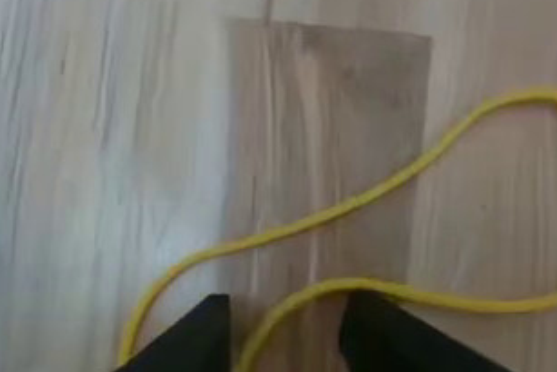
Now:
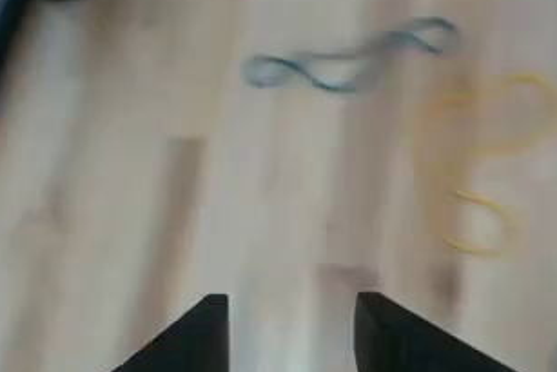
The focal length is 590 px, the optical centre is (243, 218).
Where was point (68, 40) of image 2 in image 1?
out of view
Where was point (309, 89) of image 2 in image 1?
out of view
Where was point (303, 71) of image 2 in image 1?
out of view
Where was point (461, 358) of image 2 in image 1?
on the gripper
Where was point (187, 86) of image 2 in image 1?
out of view
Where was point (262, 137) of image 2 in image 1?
out of view
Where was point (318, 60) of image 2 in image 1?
out of view
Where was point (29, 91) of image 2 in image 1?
out of view
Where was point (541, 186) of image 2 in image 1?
out of view
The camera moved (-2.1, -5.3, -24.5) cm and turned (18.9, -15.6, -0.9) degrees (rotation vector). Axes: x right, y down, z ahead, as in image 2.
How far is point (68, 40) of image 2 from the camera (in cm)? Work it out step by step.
Match in image 1: out of view, so can't triangulate
Estimated depth ≈ 51.1 cm
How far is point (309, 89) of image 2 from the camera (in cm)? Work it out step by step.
Match in image 1: out of view, so can't triangulate
Estimated depth ≈ 39.9 cm
